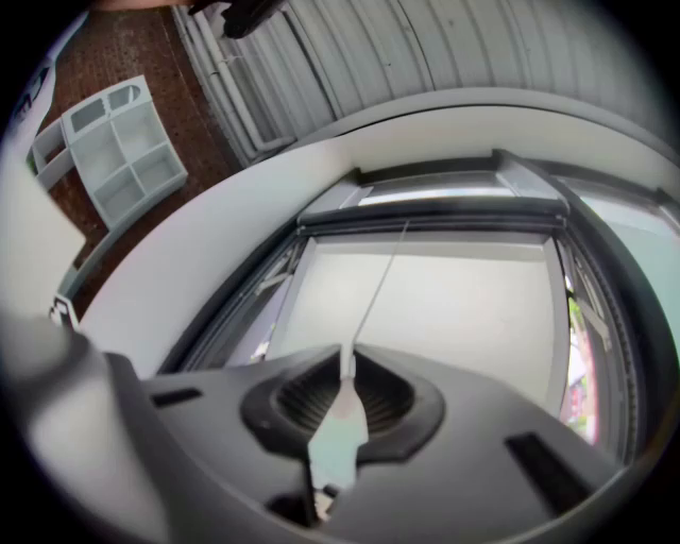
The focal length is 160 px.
How far away does the point at (x=294, y=198) sit from the point where this was shot?
A) 1.097 meters
B) 0.399 meters
C) 0.662 meters
Answer:
C
How far away does the point at (x=404, y=194) sit from the point where this was shot?
A) 0.510 meters
B) 0.301 meters
C) 0.177 meters
D) 0.864 meters
Answer:
D
How far away does the point at (x=385, y=217) sit from the point where this was shot?
A) 0.284 meters
B) 0.438 meters
C) 0.185 meters
Answer:
B
How far away does the point at (x=391, y=238) sit from the point where this was shot?
A) 3.821 meters
B) 1.909 meters
C) 0.477 meters
D) 0.954 meters
Answer:
C
